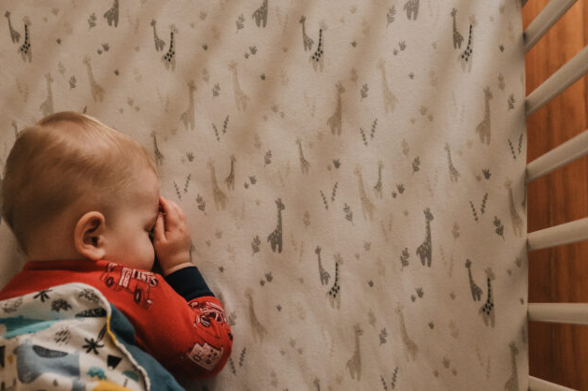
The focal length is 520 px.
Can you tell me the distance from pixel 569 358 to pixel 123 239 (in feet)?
3.20

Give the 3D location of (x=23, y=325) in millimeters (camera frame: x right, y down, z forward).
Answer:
(-344, 167, 618)

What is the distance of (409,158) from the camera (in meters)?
0.86

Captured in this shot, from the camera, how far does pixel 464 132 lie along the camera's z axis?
34.1 inches

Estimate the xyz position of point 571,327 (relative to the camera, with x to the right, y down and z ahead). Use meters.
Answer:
(0.58, 0.28, 1.18)

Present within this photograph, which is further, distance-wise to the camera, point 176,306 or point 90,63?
point 90,63

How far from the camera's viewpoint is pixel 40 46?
2.82ft

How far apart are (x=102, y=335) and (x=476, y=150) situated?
622 mm

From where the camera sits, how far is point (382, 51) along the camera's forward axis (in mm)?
884

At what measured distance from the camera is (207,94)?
2.84 ft

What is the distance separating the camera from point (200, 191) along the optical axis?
2.75ft

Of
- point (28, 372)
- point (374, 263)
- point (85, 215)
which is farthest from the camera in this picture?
point (374, 263)

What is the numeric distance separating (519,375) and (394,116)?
43 centimetres

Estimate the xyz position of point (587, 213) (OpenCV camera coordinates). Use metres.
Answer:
(0.60, 0.04, 1.18)

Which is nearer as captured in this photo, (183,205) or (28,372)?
(28,372)

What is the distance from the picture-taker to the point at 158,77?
865 mm

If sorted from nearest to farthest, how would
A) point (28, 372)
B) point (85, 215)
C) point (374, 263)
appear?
point (28, 372)
point (85, 215)
point (374, 263)

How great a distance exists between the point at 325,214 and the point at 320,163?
8cm

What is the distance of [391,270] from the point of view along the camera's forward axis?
829 millimetres

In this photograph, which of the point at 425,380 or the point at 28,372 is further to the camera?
the point at 425,380

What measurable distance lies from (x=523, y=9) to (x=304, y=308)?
898 millimetres

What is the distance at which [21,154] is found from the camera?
71 cm

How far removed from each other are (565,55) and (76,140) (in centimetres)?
107
